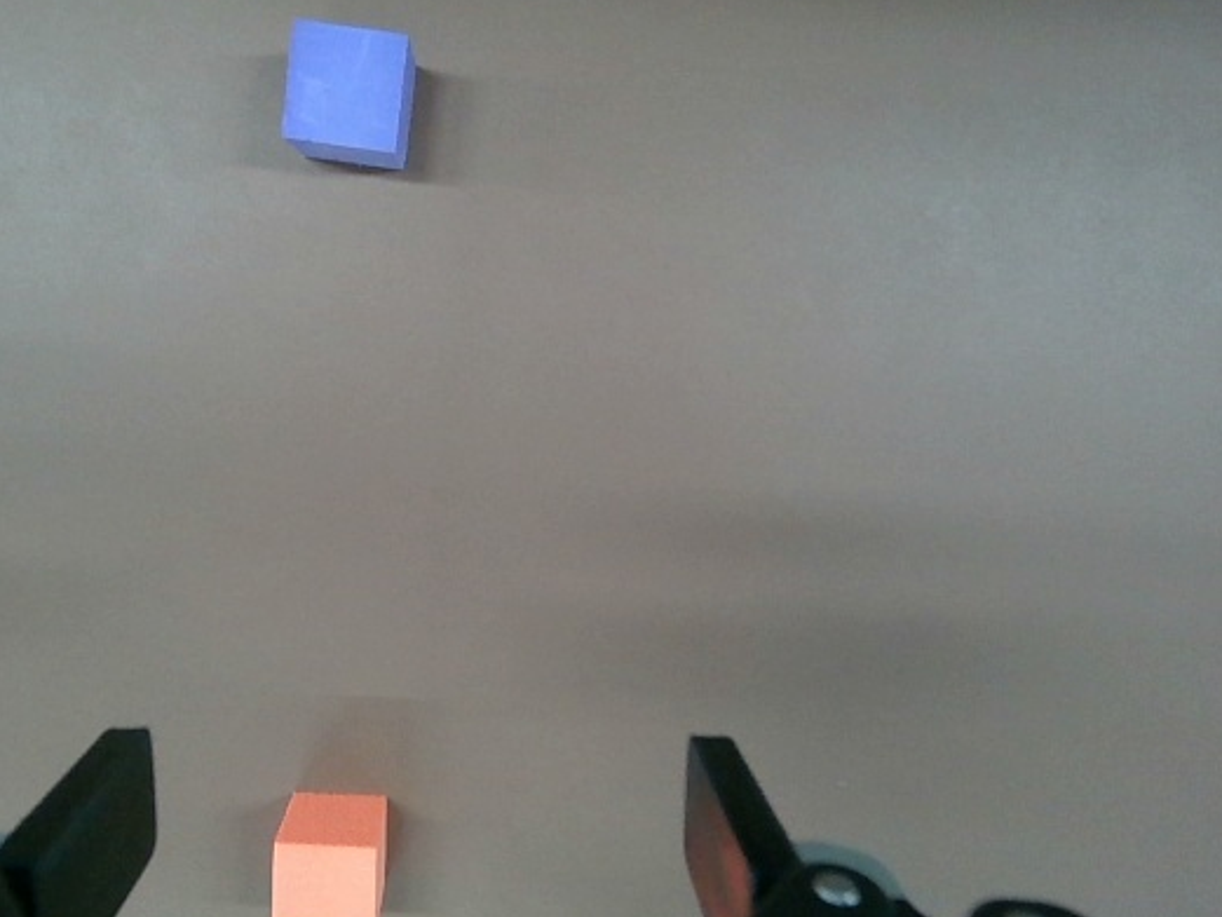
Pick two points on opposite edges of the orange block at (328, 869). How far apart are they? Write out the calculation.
Actual size ≈ 6.4 cm
Edge pixels: (272, 867), (383, 871)
Size in pixels = √((383 - 272)² + (871 - 867)²) = 111 px
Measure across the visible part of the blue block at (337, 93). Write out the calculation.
Actual size ≈ 6.4 cm
Edge pixels: (288, 88), (411, 101)
Size in pixels = √((411 - 288)² + (101 - 88)²) = 124 px
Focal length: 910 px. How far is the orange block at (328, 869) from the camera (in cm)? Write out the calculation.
Distance = focal length × actual size / size in pixels = 910 × 6.4 / 111 = 52.5 cm
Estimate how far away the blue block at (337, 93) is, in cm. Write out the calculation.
Distance = focal length × actual size / size in pixels = 910 × 6.4 / 124 = 47.0 cm
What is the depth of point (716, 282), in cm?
54.1
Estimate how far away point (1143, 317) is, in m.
0.549
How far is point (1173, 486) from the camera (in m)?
0.563
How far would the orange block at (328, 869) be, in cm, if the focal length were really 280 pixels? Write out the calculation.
Distance = focal length × actual size / size in pixels = 280 × 6.4 / 111 = 16.1 cm
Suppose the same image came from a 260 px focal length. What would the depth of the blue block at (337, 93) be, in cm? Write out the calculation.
Distance = focal length × actual size / size in pixels = 260 × 6.4 / 124 = 13.4 cm
